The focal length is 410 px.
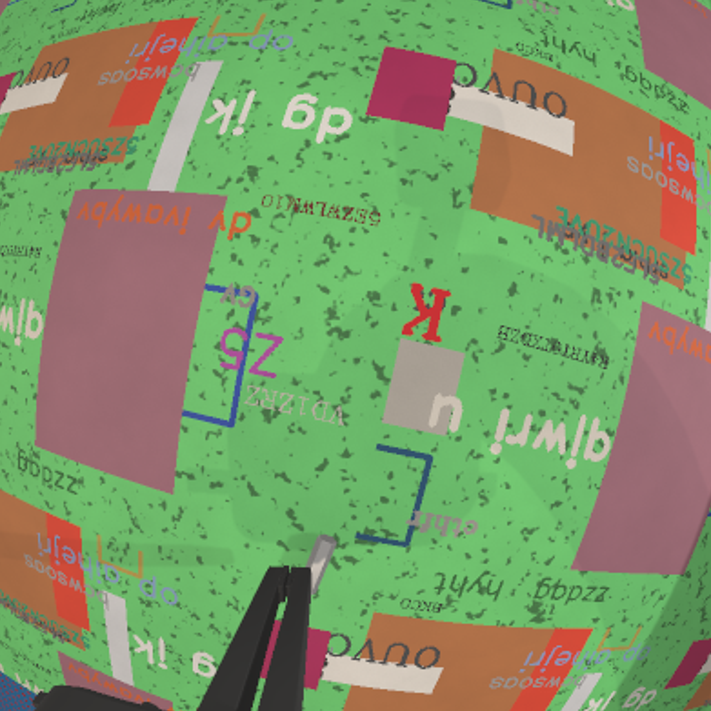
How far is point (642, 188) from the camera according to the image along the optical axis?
0.167m

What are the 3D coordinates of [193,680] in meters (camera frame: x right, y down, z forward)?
(-0.098, 0.189, 0.175)

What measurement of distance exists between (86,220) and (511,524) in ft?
0.846

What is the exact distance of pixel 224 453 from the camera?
173 millimetres

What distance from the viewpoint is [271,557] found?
0.173 m

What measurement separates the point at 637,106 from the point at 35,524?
42.1cm

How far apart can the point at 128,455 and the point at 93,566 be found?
7.7cm

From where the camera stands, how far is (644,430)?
6.62 inches

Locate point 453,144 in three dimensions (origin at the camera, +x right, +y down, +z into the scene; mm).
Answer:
(44, -97, 169)

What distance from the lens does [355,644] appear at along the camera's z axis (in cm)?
17.3

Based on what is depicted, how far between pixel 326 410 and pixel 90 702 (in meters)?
0.137

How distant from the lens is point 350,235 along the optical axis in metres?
0.171

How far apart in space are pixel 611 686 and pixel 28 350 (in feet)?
1.352

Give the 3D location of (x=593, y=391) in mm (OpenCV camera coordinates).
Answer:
(110, 15, 169)

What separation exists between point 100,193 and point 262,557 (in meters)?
0.199

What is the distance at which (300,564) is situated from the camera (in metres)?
0.173

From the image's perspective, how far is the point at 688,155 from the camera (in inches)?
6.51

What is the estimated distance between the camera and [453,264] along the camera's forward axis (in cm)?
17.0
